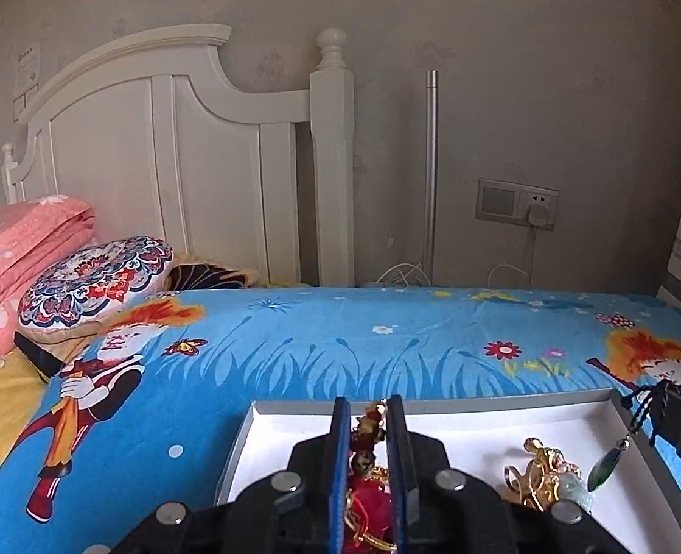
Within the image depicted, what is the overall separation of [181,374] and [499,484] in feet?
0.959

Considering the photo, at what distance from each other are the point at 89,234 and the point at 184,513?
3.874 feet

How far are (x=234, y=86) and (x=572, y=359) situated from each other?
0.821 m

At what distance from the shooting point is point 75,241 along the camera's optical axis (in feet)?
3.023

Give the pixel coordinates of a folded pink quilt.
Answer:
[11,264]

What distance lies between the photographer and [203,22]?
0.745 m

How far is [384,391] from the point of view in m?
0.309

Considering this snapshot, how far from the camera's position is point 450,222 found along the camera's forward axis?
2.543 feet

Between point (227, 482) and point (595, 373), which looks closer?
point (227, 482)

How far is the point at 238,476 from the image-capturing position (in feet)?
0.674

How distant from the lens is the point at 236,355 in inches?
14.24

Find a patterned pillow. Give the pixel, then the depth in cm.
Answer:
[97, 279], 58.9 cm

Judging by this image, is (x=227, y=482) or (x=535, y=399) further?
(x=535, y=399)

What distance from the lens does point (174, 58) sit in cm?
74.5

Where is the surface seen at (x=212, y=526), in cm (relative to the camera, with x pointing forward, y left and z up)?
(6.1, 2.7, -4.9)

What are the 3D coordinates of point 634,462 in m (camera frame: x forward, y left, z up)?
(0.188, -0.217, -0.132)

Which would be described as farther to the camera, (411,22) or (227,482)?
(411,22)

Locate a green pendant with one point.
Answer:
[602, 468]

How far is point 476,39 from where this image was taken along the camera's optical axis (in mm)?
615

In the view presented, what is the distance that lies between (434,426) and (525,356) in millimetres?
153
